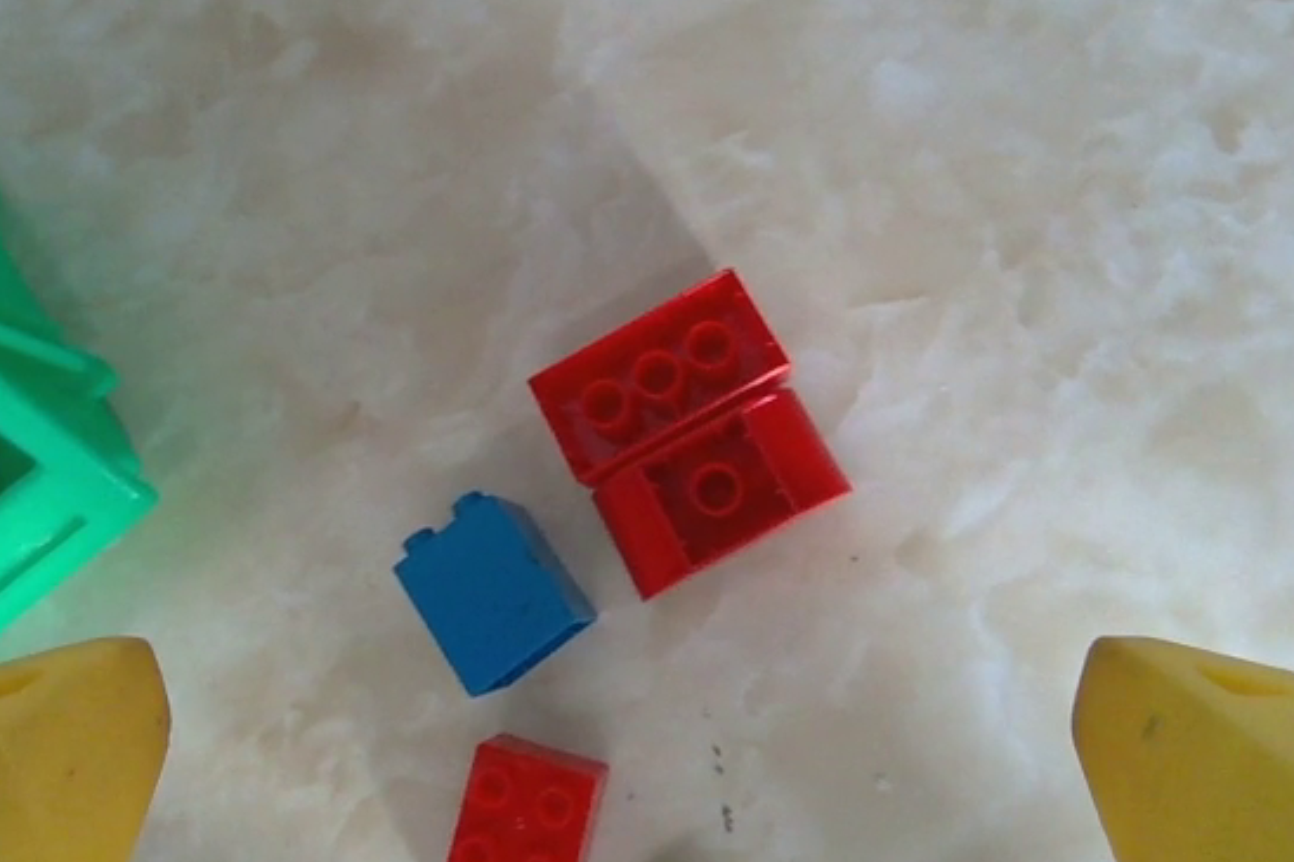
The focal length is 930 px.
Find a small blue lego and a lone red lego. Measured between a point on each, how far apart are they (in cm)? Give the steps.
Small blue lego: pixel (494, 591), depth: about 22.9 cm
Lone red lego: pixel (523, 815), depth: about 22.5 cm
Gap in the image plane: about 5.4 cm
Depth gap = 22.9 - 22.5 = 0.4 cm
Straight-line distance = sqrt(gap in the image plane^2 + depth gap^2) = sqrt(5.4^2 + 0.4^2) = 5.4 cm
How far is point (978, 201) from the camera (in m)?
0.267
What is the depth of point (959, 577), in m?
0.241
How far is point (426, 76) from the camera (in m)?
0.310
